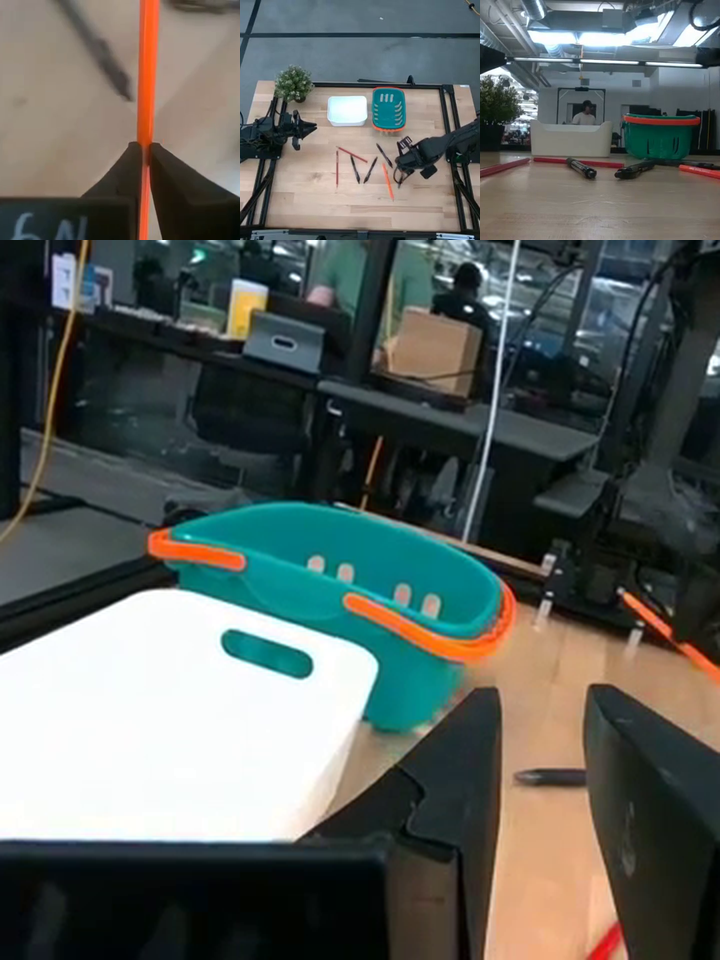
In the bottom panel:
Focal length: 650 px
Please tell me the depth of point [27, 765] as seen from the camera. Answer: 0.304m
Tell me which of point [553, 447] and point [139, 669] is more distant from the lens. Answer: point [553, 447]
Give me the range from the camera to point [429, 585]. Answer: 0.546m
What's the depth of point [249, 418] in this frame? Answer: 2.790m
